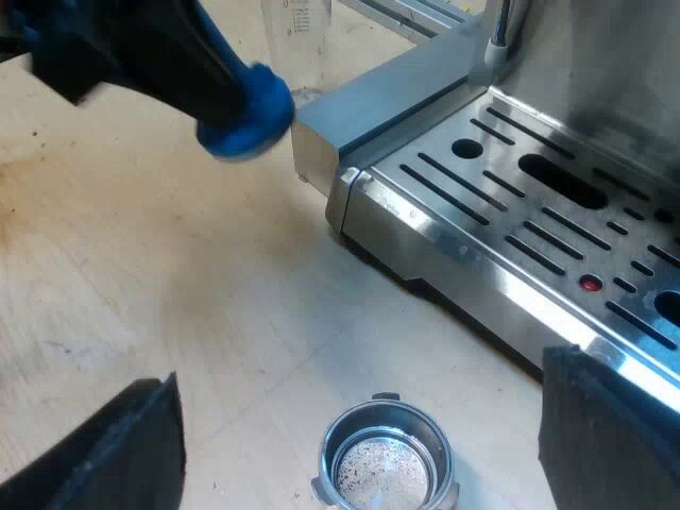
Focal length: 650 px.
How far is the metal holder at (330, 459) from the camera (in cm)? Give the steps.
Real size ≈ 5.8 cm
Edges: (320, 451), (452, 451)
Size in the image = 452 − 320 = 132 px
Depth = focal length × real size / size in the image = 650 × 5.8 / 132 = 28.6 cm
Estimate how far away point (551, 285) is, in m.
0.325
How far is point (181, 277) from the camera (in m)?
0.406
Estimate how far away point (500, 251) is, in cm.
34.0
